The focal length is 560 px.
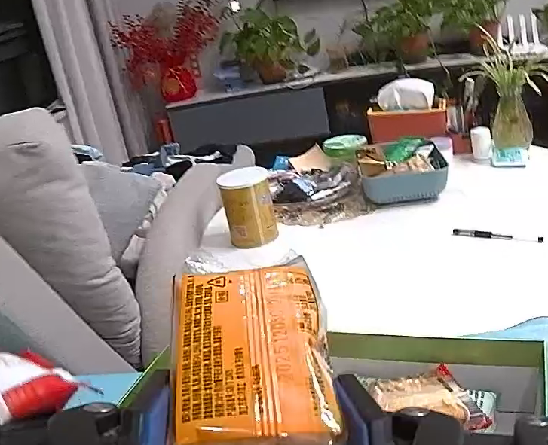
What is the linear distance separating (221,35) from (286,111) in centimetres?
45.4

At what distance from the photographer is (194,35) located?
2.345m

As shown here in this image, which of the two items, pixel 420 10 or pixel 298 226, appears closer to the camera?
pixel 298 226

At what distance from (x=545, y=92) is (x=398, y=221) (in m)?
1.619

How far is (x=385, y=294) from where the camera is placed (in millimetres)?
734

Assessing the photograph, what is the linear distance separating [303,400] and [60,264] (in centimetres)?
53.9

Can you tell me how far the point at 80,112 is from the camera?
2.253 m

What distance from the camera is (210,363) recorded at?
126 millimetres

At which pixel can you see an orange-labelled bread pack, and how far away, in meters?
[252,360], 0.126 meters

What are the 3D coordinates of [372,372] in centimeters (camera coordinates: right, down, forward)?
(7.3, 10.9, 39.5)

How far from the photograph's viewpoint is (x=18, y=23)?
6.825 feet

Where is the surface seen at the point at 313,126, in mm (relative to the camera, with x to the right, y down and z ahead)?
(167, -407, 2357)

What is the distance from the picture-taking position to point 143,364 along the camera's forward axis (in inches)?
31.00

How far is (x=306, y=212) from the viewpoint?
39.95 inches

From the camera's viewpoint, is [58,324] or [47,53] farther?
[47,53]

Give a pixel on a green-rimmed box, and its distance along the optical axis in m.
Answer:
[438,347], 0.370 m

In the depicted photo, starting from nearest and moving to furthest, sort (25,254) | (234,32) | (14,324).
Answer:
(14,324) < (25,254) < (234,32)

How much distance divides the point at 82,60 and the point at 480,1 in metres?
1.698

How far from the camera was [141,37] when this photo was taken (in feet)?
7.701
